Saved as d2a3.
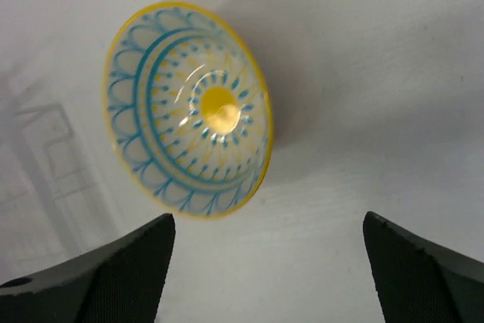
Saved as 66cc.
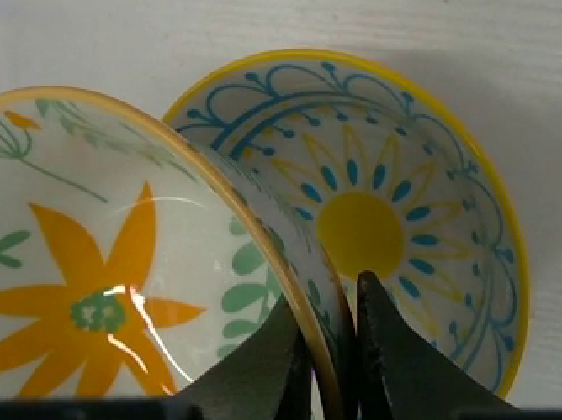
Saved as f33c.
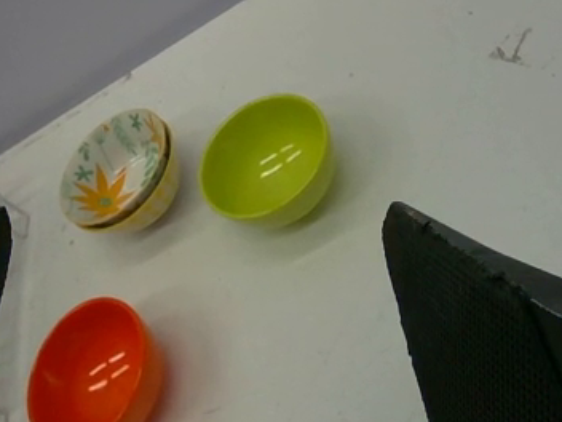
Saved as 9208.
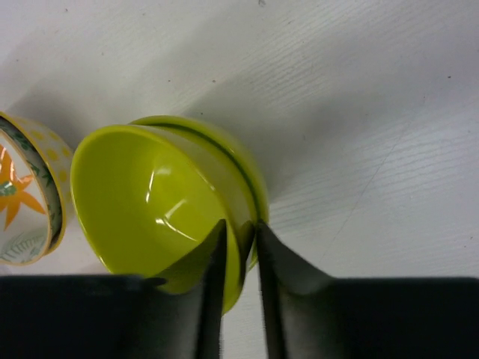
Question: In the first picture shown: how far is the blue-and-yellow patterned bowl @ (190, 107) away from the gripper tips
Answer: That's about 11.8 centimeters.

